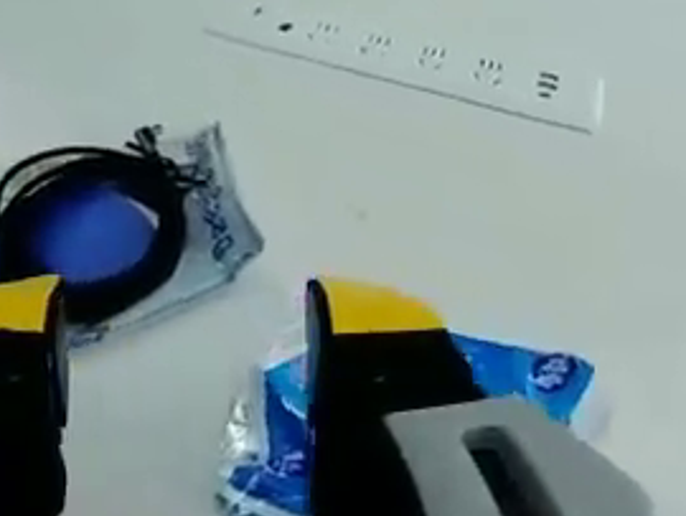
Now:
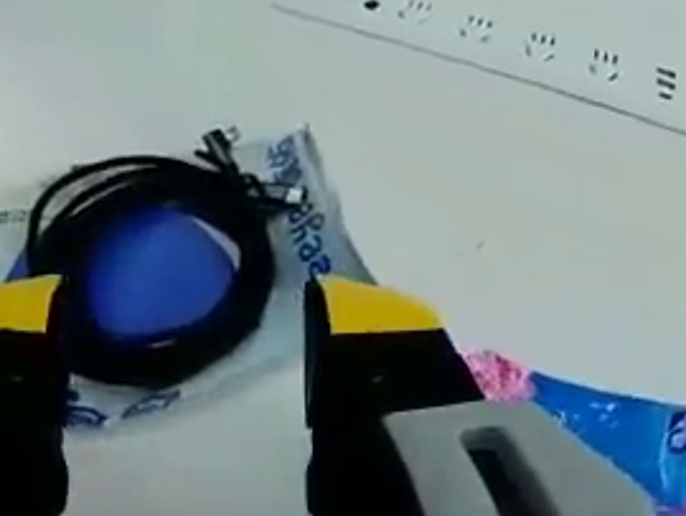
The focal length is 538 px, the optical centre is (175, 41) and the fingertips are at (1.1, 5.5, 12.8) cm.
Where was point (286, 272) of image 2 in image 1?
[195, 234]
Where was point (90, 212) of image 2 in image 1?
[42, 193]
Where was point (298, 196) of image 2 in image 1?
[205, 175]
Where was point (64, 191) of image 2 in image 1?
[21, 175]
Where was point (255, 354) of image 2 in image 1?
[170, 295]
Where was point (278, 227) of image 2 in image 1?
[189, 199]
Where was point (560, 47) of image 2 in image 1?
[448, 57]
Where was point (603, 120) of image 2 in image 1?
[485, 118]
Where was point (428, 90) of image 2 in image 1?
[326, 95]
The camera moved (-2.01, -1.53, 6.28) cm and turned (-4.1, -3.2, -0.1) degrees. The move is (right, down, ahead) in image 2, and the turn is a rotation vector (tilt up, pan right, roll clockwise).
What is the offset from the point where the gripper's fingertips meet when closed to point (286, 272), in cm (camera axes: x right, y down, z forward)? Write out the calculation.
Same point in image 1: (195, 234)
Lens distortion: too large to triangulate
Estimated depth ≈ 19.7 cm
Right of the camera ≈ 4.4 cm
Down from the camera ≈ 9.2 cm
Offset = (right, down, depth) − fingertips = (4.4, 9.2, 19.7) − (1.1, 5.5, 12.8) = (3.3, 3.7, 6.9) cm
Would closing now pinch that exact spot? no
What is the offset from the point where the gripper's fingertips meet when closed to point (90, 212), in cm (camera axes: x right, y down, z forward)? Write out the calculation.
Same point in image 1: (42, 193)
Lens distortion: small
Corrected for the turn = (42, 193) rotated by (4.1, 3.2, 0.1) degrees = (75, 150)
Shift in y = 150 − 212 = -62 px
Pixels from centre = 150 − 41 = 109 px
Depth = (focal length × move down − pixels from centre × move ahead) / shift = (538 × (-1.53) − 109 × 6.28) / (-62) = (-823.14 − 684.52) / (-62) = -1507.66 / (-62) = 24.3 cm
Right of the camera ≈ -4.1 cm
Down from the camera ≈ 8.1 cm
Offset = (right, down, depth) − fingertips = (-4.1, 8.1, 24.3) − (1.1, 5.5, 12.8) = (-5.2, 2.6, 11.5) cm
Would closing now pinch that exact spot? no
